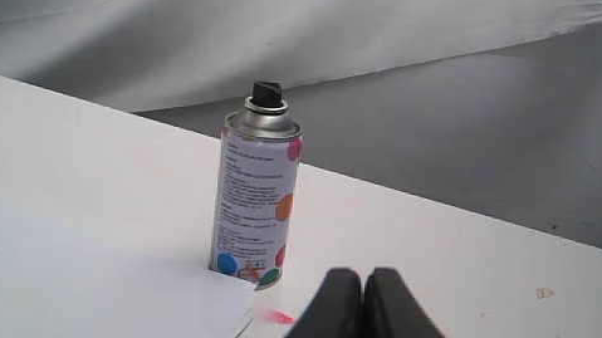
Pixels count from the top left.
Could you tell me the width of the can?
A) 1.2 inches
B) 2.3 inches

B)

